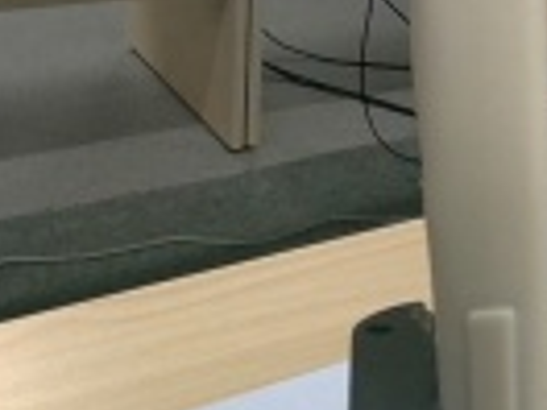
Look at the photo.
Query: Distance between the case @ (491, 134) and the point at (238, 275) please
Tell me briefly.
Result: About 33.4 cm, straight-line.
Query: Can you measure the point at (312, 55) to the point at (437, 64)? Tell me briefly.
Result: Around 211.4 cm.
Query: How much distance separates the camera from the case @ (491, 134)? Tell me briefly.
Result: It's roughly 7.7 cm from the lens.
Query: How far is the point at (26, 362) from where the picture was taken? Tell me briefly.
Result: 35.4 cm or so.
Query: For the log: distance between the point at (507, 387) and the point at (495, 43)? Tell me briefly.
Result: I'd say 3.0 cm.
